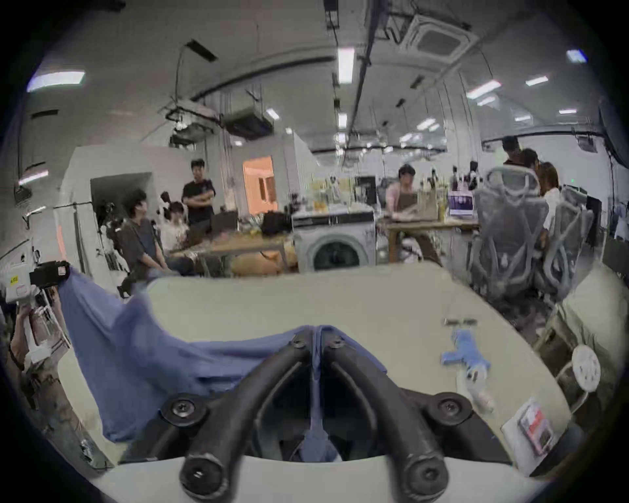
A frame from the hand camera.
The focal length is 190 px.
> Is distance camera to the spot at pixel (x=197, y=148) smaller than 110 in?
no
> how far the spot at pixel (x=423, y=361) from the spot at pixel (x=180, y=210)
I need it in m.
It comes to 2.529 m.
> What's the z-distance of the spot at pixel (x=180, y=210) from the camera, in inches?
That's 72.5 in.
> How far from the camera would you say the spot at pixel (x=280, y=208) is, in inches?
It's about 243.3 in away.
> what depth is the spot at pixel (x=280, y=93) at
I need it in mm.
Close to 5374 mm.
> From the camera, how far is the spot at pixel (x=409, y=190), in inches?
The camera is 81.6 in from the spot at pixel (x=409, y=190).
